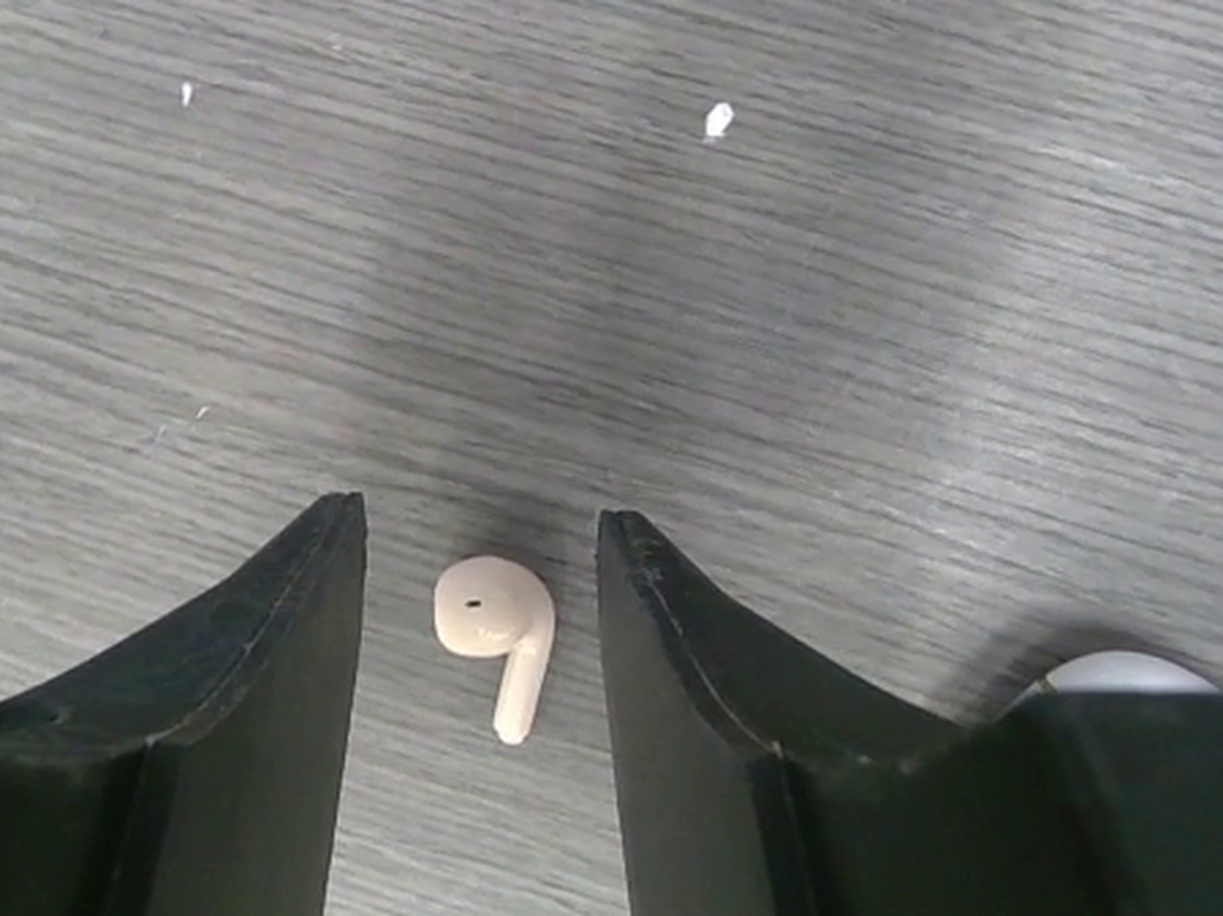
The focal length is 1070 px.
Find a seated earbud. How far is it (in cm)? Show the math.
Position in the image: (487, 604)
Edges: (449, 650), (550, 650)
Size in the image = 550 - 449 = 101 px
Real size ≈ 1.6 cm
Depth = focal length * real size / size in the image = 1070 * 1.6 / 101 = 17.0 cm
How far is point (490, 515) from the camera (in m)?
0.167
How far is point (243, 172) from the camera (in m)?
0.163
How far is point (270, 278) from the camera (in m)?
0.166
